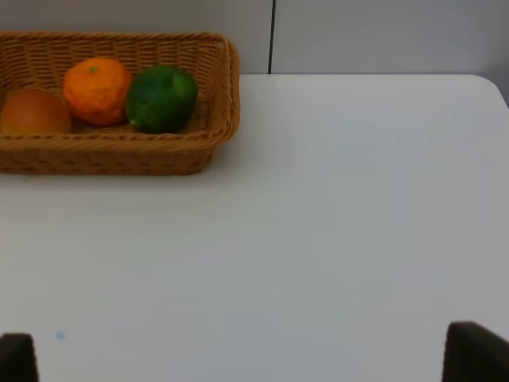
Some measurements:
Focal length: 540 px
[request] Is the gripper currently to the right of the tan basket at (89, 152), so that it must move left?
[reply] yes
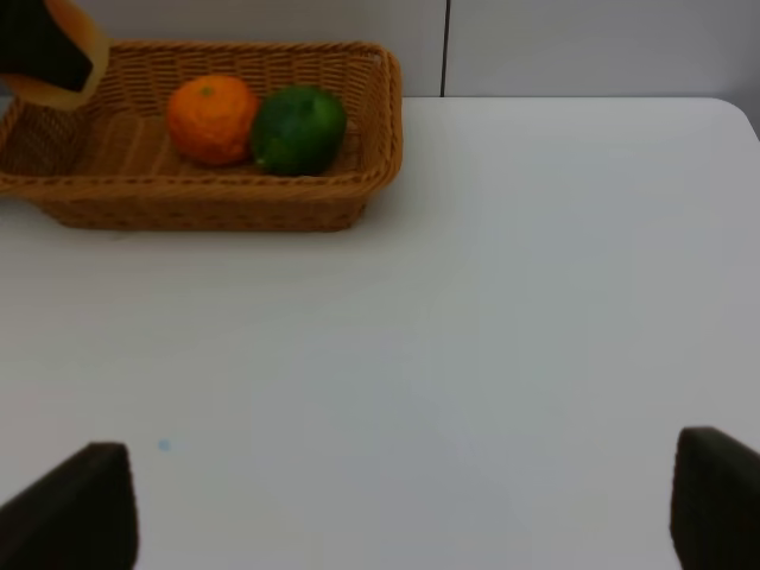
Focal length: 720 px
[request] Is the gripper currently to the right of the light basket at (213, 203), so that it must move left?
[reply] yes
